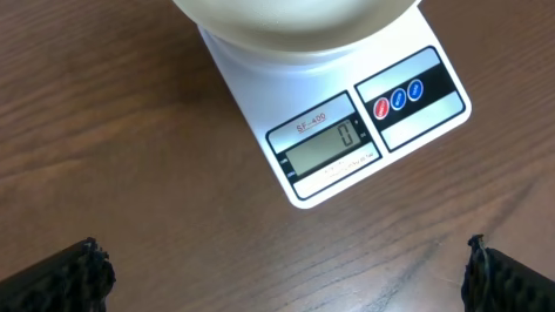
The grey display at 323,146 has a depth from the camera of 27.1 cm.
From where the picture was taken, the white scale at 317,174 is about 27.1 cm away.
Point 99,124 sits 29.5 cm from the camera.
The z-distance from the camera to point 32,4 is 30.7 cm.
